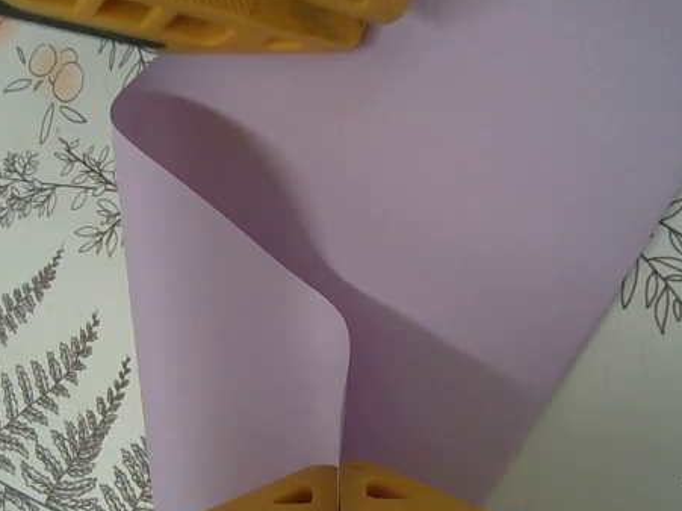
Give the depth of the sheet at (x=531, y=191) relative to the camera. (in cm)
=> Around 9.9 centimetres.
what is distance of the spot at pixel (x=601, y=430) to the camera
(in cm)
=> Around 9.1 centimetres.
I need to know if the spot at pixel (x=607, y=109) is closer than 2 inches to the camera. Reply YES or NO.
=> NO.
